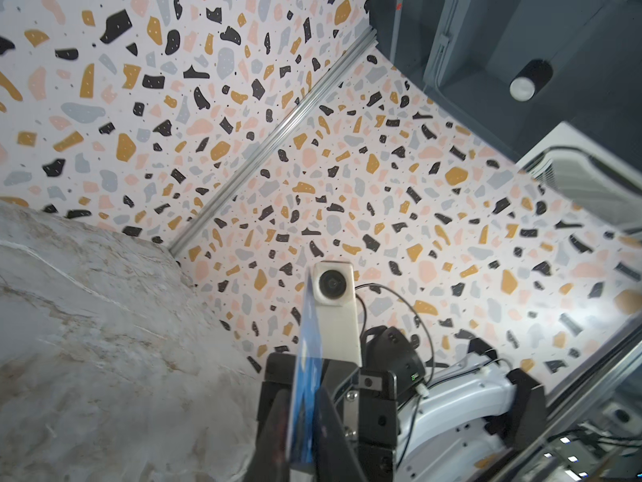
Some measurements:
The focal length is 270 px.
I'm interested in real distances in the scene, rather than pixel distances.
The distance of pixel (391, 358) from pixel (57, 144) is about 641mm.
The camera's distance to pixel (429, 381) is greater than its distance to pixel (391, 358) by 85mm.
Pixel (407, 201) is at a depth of 850mm.
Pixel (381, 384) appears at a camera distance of 211mm.
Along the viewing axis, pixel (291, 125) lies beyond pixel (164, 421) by 523mm.
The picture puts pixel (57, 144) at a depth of 466mm.
